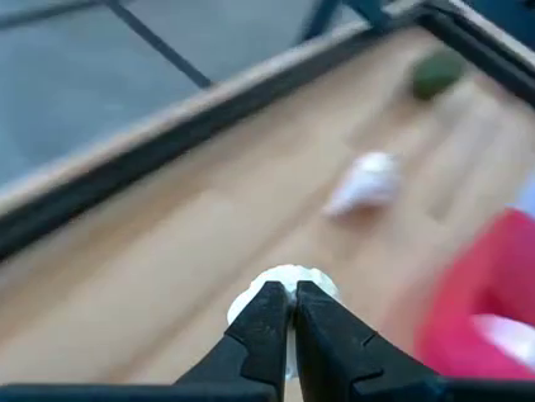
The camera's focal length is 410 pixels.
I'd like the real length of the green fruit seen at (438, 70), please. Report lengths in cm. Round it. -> 6 cm
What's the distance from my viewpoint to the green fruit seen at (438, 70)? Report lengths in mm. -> 448 mm
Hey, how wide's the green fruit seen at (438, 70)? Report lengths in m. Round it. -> 0.04 m
